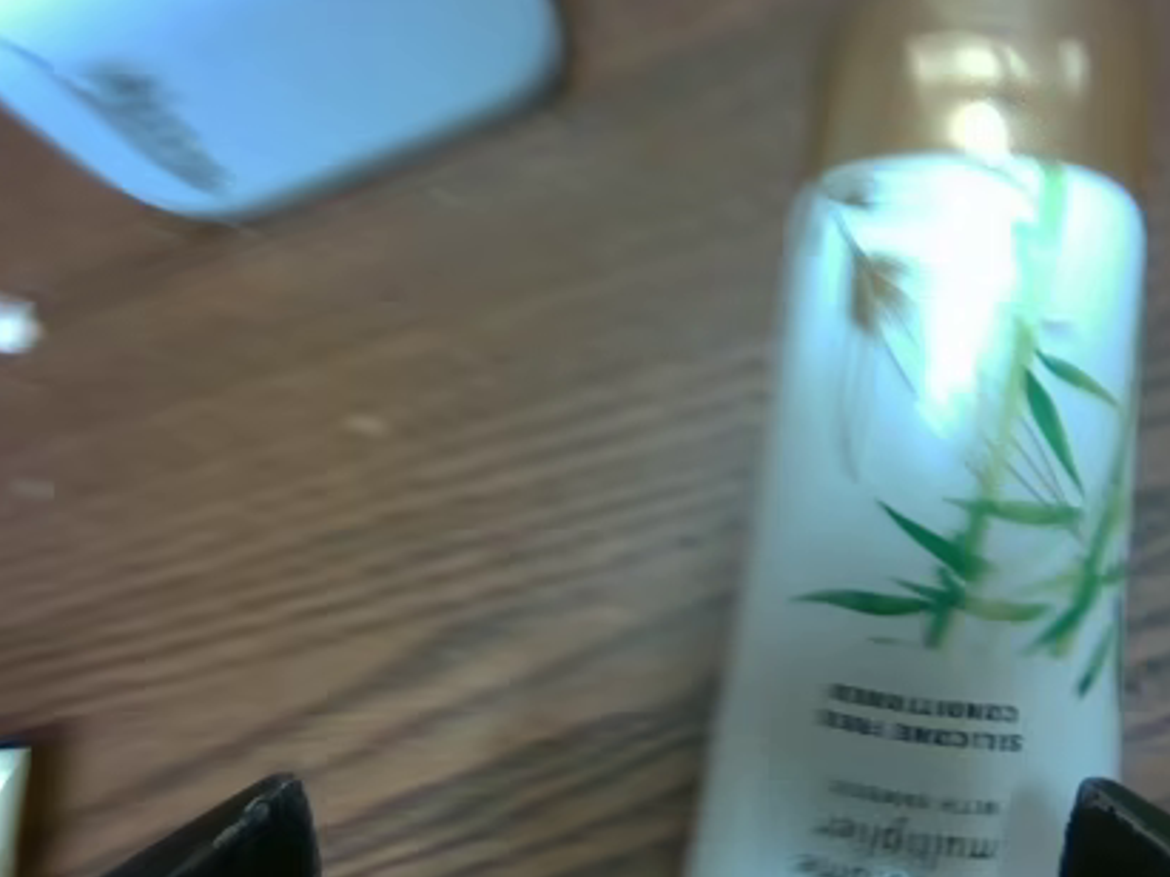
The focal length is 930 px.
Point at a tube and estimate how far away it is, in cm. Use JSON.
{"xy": [923, 690], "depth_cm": 11.1}
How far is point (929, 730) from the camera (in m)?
0.111
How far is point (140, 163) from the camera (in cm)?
16.6
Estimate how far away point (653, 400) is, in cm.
17.0
